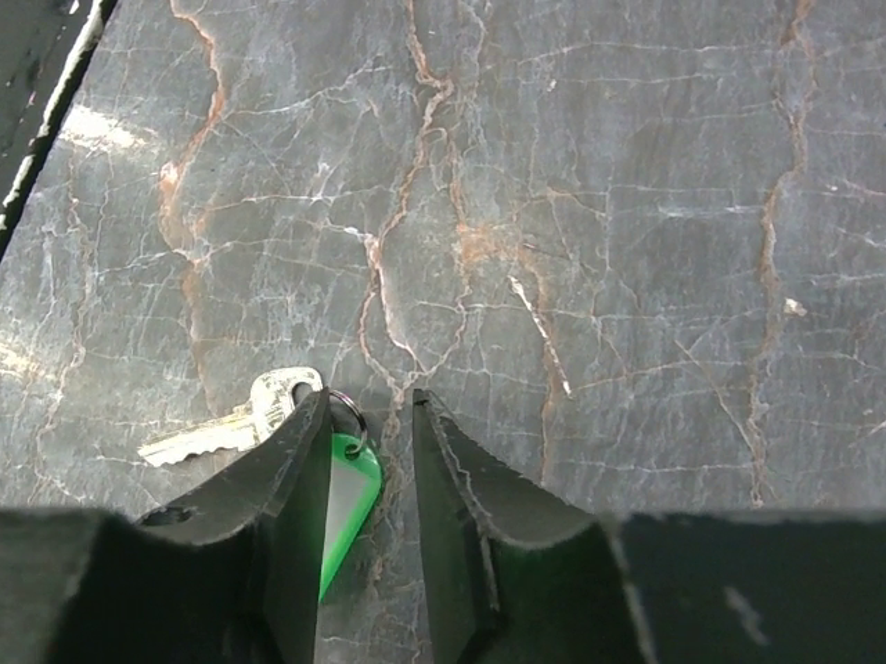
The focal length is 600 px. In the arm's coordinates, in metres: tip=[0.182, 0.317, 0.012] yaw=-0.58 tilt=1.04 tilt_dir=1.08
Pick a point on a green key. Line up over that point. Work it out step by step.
Green key: pixel (356, 476)
Spot straight below the gripper: (374, 402)
Offset right in the image ≈ -0.003 m
Offset up in the image ≈ -0.019 m
Image right, in the arm's axes = (cos(yaw), sin(yaw)) = (cos(-0.58), sin(-0.58)) = (0.836, -0.548)
Image up, in the arm's axes = (-sin(yaw), cos(yaw)) = (0.548, 0.836)
Move = offset right × image right + offset up × image up = -0.003 × (0.836, -0.548) + (-0.019) × (0.548, 0.836) = (-0.013, -0.014) m
Target = tip + move = (0.182, 0.317) + (-0.013, -0.014) = (0.169, 0.303) m
Distance to move = √((-0.013)² + (-0.014)²) = 0.019 m
Lined up before moving (within 0.02 m)? 0.019 < 0.02, so yes
